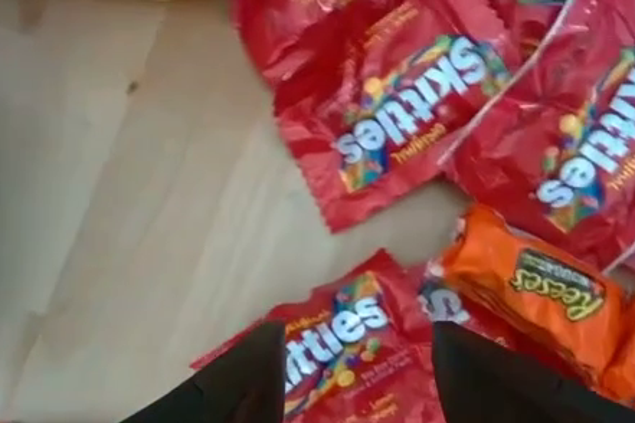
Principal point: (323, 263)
(1) Give the red candy packet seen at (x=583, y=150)'s location relative to the fingertip point as (x, y, z) in m; axes follow the camera with x right, y down, z forward.
Solution: (0.071, -0.055, 0.035)
